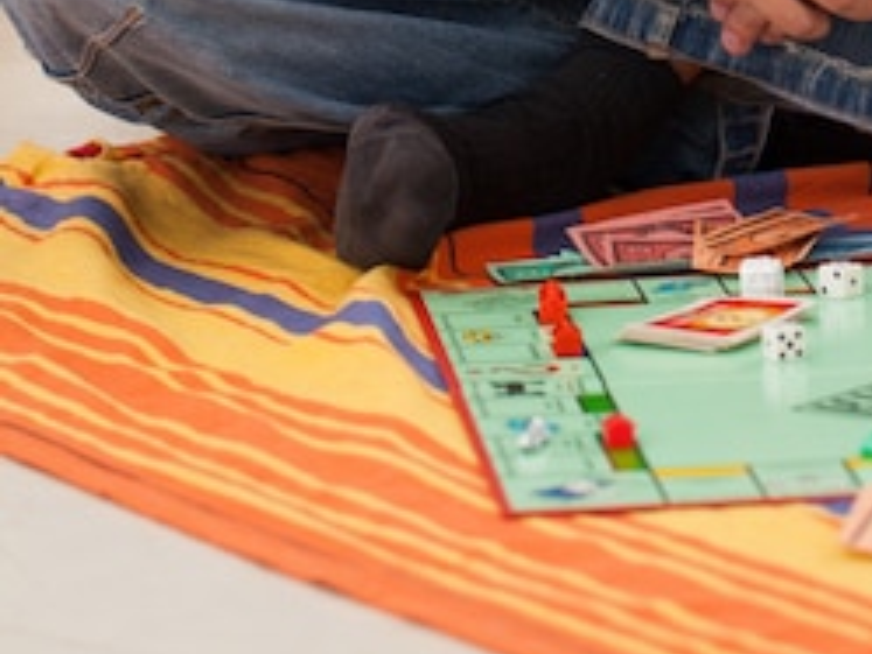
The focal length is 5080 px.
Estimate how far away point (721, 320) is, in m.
2.24
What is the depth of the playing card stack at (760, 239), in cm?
237.9
